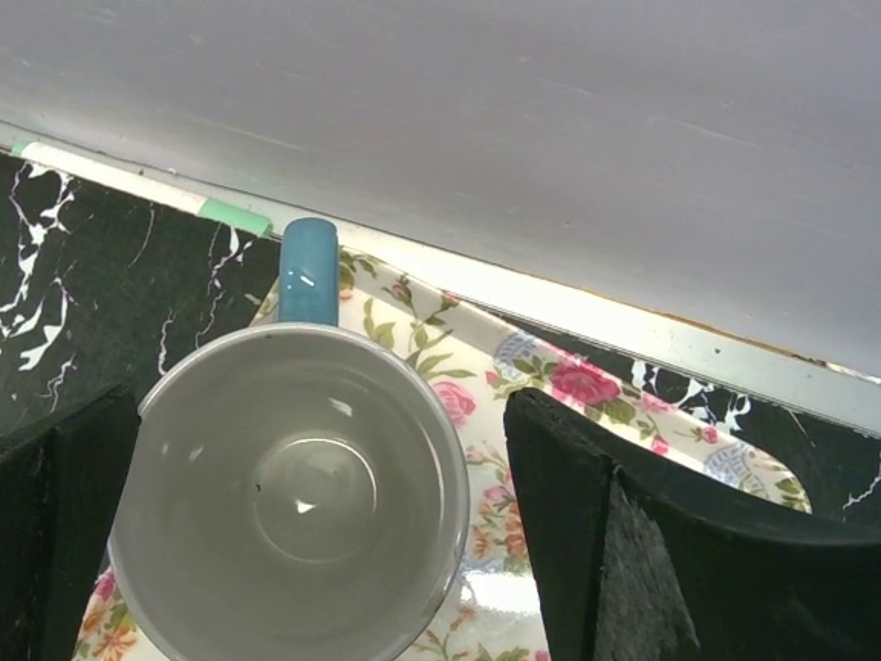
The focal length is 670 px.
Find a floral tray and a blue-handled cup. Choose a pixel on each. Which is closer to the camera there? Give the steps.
Floral tray: at (477, 357), depth ≈ 25.9 cm
Blue-handled cup: at (289, 530), depth ≈ 23.0 cm
Depths: 23.0 < 25.9
Closer: blue-handled cup
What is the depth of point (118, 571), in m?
0.14
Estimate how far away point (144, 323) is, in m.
0.27
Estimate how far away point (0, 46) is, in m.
0.24
